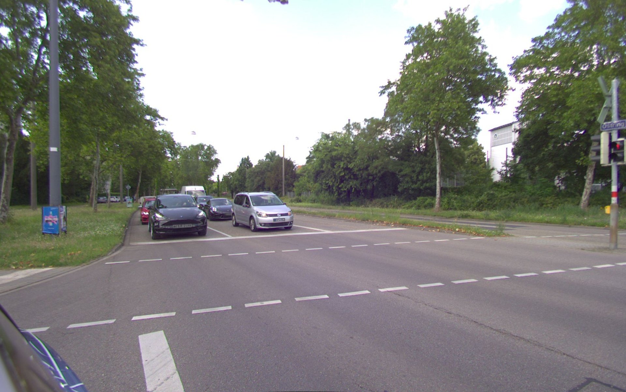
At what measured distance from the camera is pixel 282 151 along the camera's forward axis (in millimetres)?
66465

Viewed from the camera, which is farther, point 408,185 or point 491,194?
point 408,185

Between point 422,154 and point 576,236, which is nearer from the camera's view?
point 576,236

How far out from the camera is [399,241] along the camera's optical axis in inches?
404

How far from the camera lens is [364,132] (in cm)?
3159

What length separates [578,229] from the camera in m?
14.3

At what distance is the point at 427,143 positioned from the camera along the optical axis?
107 ft

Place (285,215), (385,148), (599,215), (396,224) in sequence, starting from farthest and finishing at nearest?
(385,148), (599,215), (396,224), (285,215)

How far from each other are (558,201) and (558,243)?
1858 centimetres

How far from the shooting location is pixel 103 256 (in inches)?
333

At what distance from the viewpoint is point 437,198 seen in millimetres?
29292

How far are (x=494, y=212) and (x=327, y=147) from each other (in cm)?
1757

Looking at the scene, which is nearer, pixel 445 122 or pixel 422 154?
pixel 445 122

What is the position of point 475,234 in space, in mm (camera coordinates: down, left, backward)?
(1320, -5749, -11158)

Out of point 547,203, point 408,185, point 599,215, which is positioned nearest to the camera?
point 599,215

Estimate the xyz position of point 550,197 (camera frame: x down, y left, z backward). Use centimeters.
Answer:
(16, -1812, -2429)

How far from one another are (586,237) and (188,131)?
108 ft

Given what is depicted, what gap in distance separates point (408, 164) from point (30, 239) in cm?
2703

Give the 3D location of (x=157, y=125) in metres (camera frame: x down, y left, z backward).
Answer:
(-5.72, 12.70, -27.52)

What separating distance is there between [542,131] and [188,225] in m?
28.5

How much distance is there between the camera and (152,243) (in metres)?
10.9

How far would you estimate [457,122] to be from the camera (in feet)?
81.4

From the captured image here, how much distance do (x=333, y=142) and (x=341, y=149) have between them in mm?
2920
